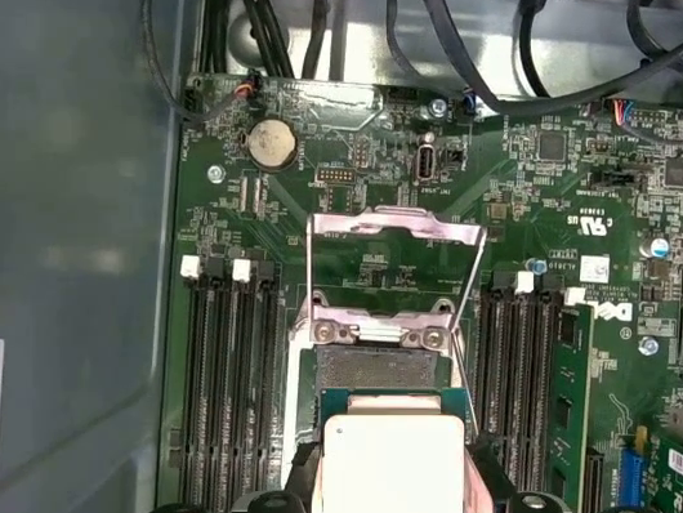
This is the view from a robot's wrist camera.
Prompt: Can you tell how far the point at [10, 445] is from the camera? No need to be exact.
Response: The distance between the lens and the point at [10, 445] is 0.13m.

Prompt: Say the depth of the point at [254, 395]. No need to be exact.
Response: Along the camera's viewing axis, the point at [254, 395] is 0.22m out.

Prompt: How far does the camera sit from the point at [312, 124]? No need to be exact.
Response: Measured from the camera, the point at [312, 124] is 0.22m away.

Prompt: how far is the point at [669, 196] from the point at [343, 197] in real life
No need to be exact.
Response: The actual distance between the point at [343, 197] and the point at [669, 196] is close to 0.15m.

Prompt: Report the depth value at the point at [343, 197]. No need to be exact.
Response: From where the picture was taken, the point at [343, 197] is about 0.22m away.

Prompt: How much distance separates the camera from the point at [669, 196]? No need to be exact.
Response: The z-distance from the camera to the point at [669, 196] is 0.22m.

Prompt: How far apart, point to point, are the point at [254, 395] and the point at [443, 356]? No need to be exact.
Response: Measured point to point, the point at [254, 395] and the point at [443, 356] are 0.08m apart.

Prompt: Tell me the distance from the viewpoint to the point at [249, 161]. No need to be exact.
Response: The distance between the lens and the point at [249, 161] is 0.22m.

